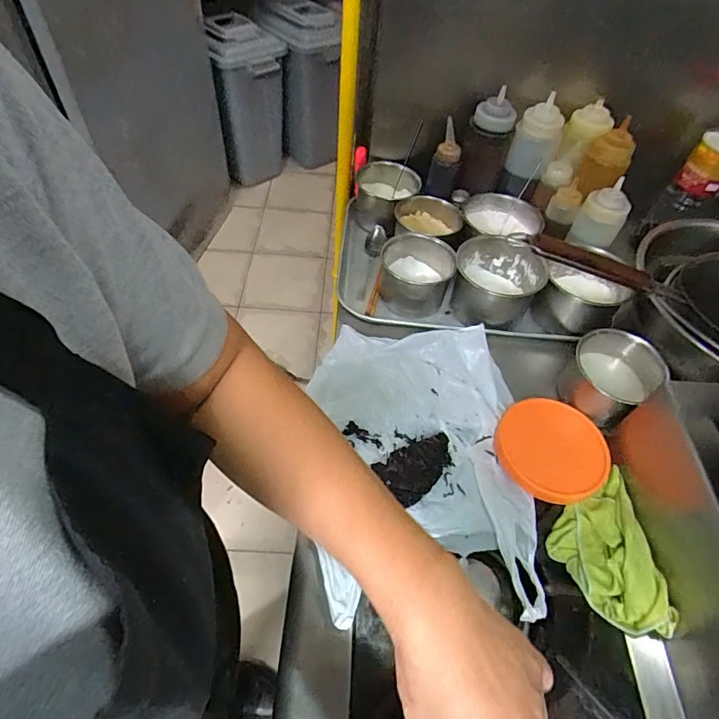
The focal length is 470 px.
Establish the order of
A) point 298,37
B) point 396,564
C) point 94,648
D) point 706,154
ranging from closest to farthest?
point 94,648
point 396,564
point 706,154
point 298,37

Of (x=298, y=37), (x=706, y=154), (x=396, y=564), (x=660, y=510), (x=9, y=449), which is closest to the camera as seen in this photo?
(x=9, y=449)

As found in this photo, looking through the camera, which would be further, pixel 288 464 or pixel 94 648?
pixel 288 464

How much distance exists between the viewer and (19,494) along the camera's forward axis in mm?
163

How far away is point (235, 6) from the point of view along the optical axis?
4.874ft

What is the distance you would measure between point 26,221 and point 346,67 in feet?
2.698

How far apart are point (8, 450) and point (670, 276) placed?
0.825m

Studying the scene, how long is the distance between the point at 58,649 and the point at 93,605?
0.020 metres

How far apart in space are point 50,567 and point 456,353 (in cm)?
57.9

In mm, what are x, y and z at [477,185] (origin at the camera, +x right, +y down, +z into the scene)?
(209, -311, 830)

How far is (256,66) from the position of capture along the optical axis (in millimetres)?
1621

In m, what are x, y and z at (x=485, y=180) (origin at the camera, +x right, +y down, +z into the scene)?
(0.222, -0.313, 0.817)

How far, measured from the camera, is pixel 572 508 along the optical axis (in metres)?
0.579

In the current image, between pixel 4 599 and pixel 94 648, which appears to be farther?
pixel 94 648

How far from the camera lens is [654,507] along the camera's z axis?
0.560 m

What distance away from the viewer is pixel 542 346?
2.431 feet

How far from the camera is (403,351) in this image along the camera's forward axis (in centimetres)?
68.7

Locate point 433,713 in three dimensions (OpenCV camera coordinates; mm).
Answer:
(42, 201, 264)

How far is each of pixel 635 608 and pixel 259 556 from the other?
3.133ft

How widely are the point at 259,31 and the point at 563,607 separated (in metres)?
1.796

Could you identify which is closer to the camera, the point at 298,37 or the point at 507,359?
the point at 507,359

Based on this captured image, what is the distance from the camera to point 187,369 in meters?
0.280

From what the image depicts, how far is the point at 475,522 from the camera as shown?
559 mm
